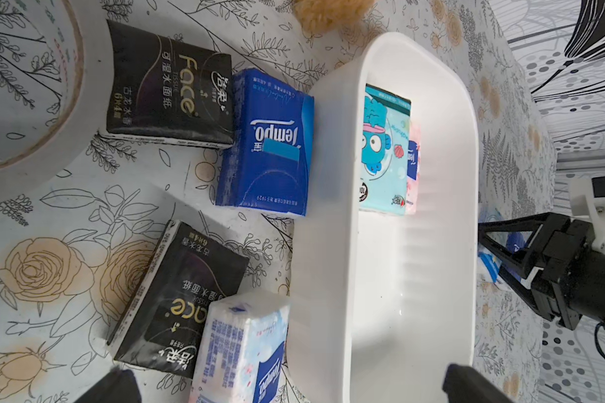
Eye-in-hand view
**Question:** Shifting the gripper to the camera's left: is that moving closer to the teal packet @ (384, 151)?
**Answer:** No.

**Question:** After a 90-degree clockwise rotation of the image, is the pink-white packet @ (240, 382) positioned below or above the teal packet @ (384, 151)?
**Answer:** Above.

